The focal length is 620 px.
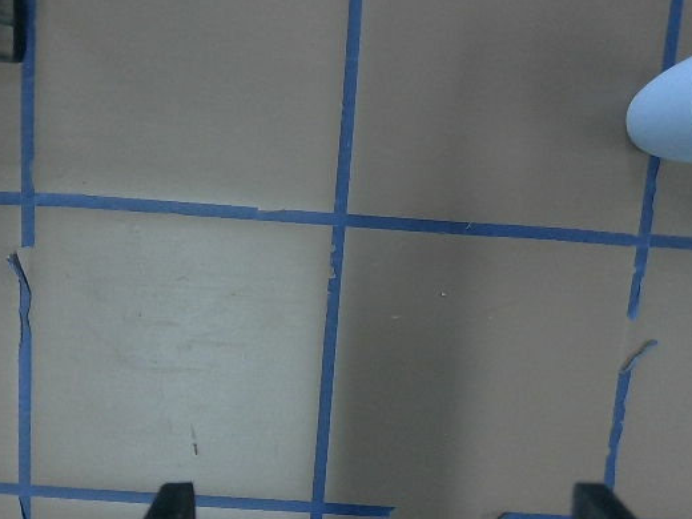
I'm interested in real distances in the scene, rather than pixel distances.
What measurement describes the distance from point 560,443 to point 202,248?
1.083ft

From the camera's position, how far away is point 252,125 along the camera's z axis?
47.0cm

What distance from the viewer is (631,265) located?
0.494 meters

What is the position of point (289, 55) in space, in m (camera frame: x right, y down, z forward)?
(-0.042, -0.153, 0.465)

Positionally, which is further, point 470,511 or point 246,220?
point 470,511

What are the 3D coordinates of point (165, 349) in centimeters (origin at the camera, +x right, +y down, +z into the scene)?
(-14.3, 7.1, 48.5)

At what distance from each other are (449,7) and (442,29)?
0.055 ft

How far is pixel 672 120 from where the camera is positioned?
0.406m

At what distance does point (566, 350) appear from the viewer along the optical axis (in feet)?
1.636

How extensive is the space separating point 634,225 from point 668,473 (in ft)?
0.687

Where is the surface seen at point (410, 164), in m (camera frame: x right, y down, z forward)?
(0.049, -0.073, 0.478)

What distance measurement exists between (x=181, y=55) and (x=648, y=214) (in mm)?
379

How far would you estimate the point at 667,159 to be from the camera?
48.5 cm

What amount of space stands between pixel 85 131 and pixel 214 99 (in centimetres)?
10.1

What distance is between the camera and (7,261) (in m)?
0.473

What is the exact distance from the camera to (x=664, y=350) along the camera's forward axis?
50.2 cm

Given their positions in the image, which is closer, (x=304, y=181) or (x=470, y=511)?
(x=304, y=181)

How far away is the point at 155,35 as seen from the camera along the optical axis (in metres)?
0.460

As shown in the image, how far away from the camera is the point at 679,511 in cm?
51.7

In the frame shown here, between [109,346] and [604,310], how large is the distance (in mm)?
395
